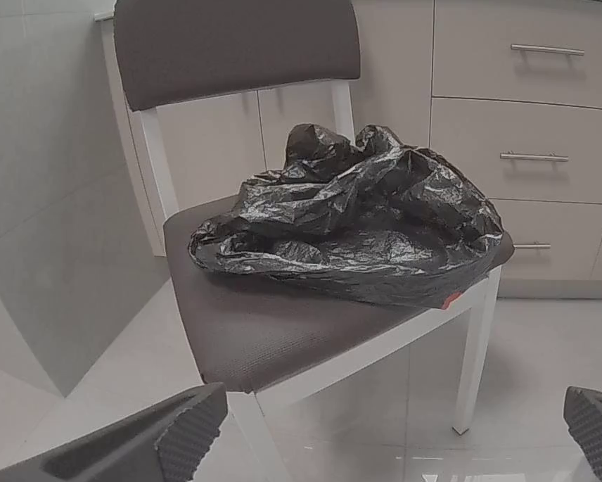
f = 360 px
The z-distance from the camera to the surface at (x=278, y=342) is 11.7 inches.
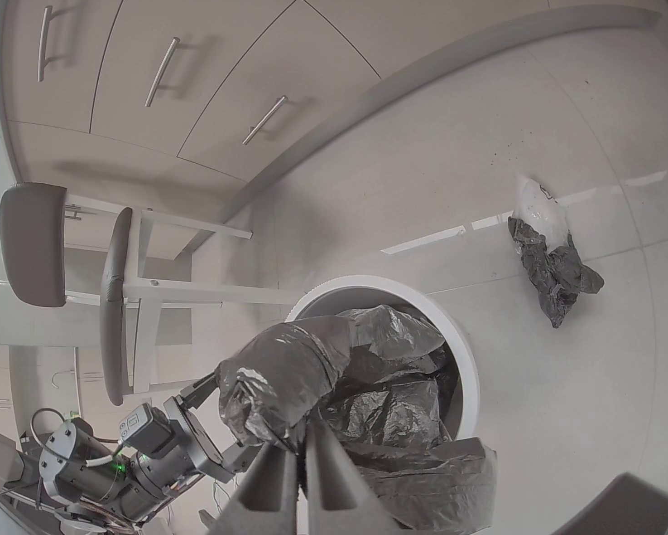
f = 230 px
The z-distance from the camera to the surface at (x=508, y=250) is 13.6 inches.
